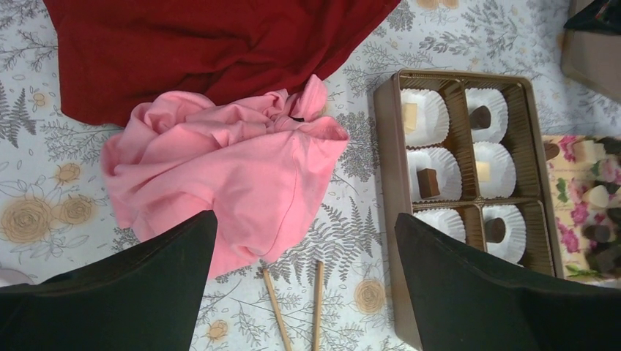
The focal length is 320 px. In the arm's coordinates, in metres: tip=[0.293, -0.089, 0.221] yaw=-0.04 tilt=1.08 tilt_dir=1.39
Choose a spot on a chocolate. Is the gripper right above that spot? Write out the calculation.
Chocolate: pixel (428, 178)
Where the gripper would land: (270, 228)
Error right in the picture: about 0.198 m
Error up in the picture: about 0.063 m
Picture right, in the arm's axes = (cos(yaw), sin(yaw)) = (cos(-0.04), sin(-0.04)) = (0.999, -0.040)
Picture up, in the arm's axes = (-sin(yaw), cos(yaw)) = (0.040, 0.999)
Move = error right * picture right + error up * picture up = 0.198 * (0.999, -0.040) + 0.063 * (0.040, 0.999) = (0.200, 0.055) m
Target = tip + move = (0.293, -0.089) + (0.200, 0.055) = (0.493, -0.034) m
Length of the move = sqrt(0.200^2 + 0.055^2) = 0.207 m
Lined up (within 0.02 m)? 0.207 >= 0.02, so no
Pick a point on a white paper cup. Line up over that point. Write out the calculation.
White paper cup: pixel (430, 133)
Where the gripper would land: (270, 228)
Error right in the picture: about 0.209 m
Error up in the picture: about 0.124 m
Picture right, in the arm's axes = (cos(yaw), sin(yaw)) = (cos(-0.04), sin(-0.04)) = (0.999, -0.040)
Picture up, in the arm's axes = (-sin(yaw), cos(yaw)) = (0.040, 0.999)
Move = error right * picture right + error up * picture up = 0.209 * (0.999, -0.040) + 0.124 * (0.040, 0.999) = (0.214, 0.116) m
Target = tip + move = (0.293, -0.089) + (0.214, 0.116) = (0.507, 0.027) m
Length of the move = sqrt(0.214^2 + 0.116^2) = 0.243 m
Already lined up (within 0.02 m)? 0.243 >= 0.02, so no
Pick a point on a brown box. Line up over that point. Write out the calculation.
Brown box: pixel (449, 82)
Where the gripper would land: (270, 228)
Error right in the picture: about 0.223 m
Error up in the picture: about 0.185 m
Picture right, in the arm's axes = (cos(yaw), sin(yaw)) = (cos(-0.04), sin(-0.04)) = (0.999, -0.040)
Picture up, in the arm's axes = (-sin(yaw), cos(yaw)) = (0.040, 0.999)
Move = error right * picture right + error up * picture up = 0.223 * (0.999, -0.040) + 0.185 * (0.040, 0.999) = (0.230, 0.176) m
Target = tip + move = (0.293, -0.089) + (0.230, 0.176) = (0.523, 0.087) m
Length of the move = sqrt(0.230^2 + 0.176^2) = 0.290 m
Already lined up (within 0.02 m)? 0.290 >= 0.02, so no
